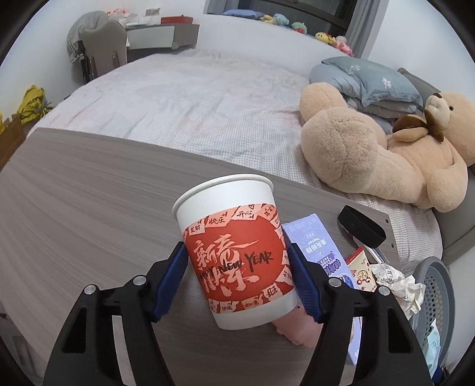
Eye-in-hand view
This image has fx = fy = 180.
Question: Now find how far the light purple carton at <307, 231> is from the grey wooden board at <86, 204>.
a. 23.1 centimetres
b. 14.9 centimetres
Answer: a. 23.1 centimetres

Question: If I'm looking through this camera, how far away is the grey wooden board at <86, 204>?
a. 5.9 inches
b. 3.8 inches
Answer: a. 5.9 inches

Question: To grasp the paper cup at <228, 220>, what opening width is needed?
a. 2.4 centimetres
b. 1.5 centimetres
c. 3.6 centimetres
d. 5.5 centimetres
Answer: d. 5.5 centimetres

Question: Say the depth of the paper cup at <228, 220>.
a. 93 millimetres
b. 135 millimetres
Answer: a. 93 millimetres

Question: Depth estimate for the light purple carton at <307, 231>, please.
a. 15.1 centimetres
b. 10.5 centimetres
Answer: a. 15.1 centimetres

